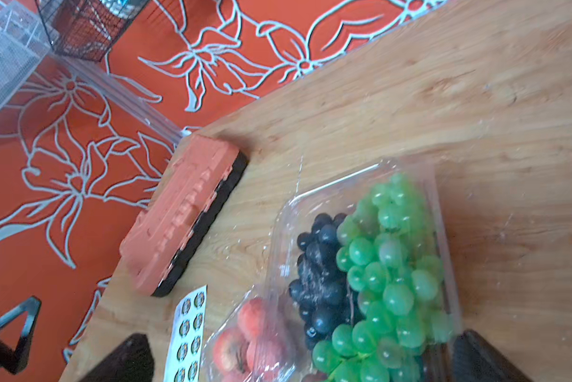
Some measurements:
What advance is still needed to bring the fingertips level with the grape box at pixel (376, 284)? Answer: 9.7 cm.
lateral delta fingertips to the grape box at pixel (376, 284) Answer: 4.7 cm to the right.
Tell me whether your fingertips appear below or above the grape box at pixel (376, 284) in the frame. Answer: Below.
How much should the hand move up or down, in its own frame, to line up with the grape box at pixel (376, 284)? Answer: 7.4 cm down.
